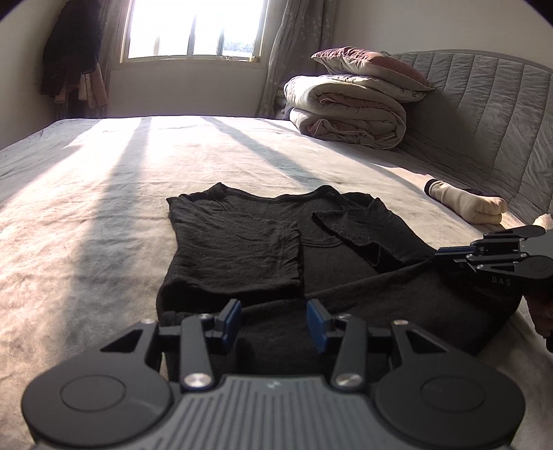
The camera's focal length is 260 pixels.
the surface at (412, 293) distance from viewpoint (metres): 0.22
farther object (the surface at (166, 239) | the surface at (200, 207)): surface at (200, 207)
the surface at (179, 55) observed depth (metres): 1.89
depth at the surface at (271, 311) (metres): 0.19
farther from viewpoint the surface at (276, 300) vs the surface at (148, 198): surface at (148, 198)
